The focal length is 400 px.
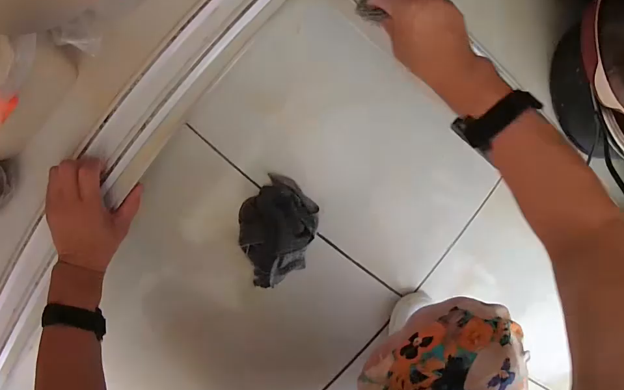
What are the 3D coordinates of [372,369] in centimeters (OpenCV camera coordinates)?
(4.7, 15.0, 31.5)

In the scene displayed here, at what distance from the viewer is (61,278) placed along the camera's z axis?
0.370 meters

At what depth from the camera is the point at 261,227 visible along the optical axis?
0.557 m

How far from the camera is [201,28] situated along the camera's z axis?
398mm

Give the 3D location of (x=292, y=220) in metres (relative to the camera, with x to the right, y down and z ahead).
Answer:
(-0.026, 0.036, 0.552)

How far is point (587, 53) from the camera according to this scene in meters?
0.338

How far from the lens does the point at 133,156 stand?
41.3 centimetres

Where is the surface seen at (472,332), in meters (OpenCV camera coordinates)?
(0.118, 0.109, 0.277)

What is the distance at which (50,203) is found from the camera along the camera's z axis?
37.8cm

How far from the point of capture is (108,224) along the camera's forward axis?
0.393 meters

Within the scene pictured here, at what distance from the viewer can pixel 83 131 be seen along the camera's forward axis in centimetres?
40.0

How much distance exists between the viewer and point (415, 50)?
1.126ft
